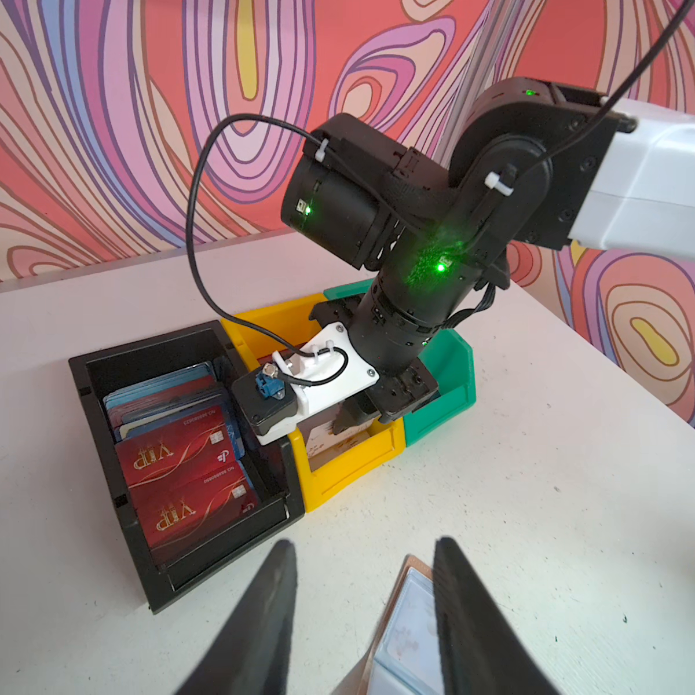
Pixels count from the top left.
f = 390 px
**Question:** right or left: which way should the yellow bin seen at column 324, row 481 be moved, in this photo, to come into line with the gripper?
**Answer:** Right.

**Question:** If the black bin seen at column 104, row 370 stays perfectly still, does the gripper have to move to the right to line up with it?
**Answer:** No.

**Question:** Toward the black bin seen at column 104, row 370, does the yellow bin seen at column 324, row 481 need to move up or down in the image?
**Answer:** Up.

